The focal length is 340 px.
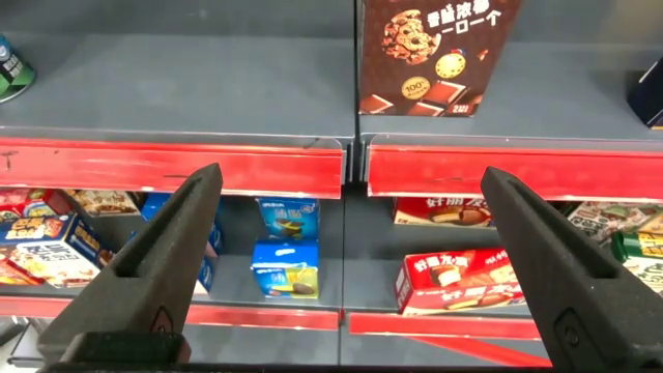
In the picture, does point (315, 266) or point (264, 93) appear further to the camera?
point (315, 266)

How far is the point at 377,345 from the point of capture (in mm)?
737

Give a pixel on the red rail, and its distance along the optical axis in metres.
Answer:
[171,166], 0.263 metres

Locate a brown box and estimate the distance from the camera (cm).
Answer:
[435,52], 22.4 cm

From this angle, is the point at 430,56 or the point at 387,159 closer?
the point at 430,56

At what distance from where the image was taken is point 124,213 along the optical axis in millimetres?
684

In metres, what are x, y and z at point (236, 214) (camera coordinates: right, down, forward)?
(-0.195, 0.062, 0.708)

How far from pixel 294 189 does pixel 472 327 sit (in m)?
0.508

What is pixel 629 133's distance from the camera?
0.262 meters

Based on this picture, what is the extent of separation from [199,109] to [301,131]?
90 millimetres

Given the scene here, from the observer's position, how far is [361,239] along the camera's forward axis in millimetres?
683

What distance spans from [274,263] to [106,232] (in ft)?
1.269

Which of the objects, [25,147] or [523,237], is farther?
[25,147]

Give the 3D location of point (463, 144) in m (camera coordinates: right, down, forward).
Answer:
(0.103, -0.031, 0.260)

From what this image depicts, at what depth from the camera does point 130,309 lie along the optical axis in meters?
0.068

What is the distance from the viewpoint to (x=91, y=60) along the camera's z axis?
1.067 ft

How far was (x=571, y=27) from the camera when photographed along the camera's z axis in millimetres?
342

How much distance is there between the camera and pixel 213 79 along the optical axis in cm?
30.5

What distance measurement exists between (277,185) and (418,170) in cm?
11.2
